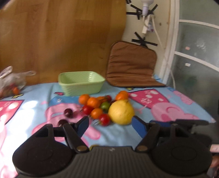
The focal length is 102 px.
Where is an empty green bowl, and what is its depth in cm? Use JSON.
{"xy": [81, 83], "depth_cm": 31.6}
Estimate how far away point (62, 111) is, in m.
0.253
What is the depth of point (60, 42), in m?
0.389
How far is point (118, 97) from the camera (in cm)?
33.0
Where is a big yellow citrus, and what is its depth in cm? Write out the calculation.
Location: (121, 112)
Opposite edges: (115, 101), (128, 124)
Size in pixels = √((128 - 115)² + (124 - 101)²) = 26 px
True size ≈ 6.2 cm
Depth = focal length × true size / size in pixels = 102 × 6.2 / 26 = 24.3 cm
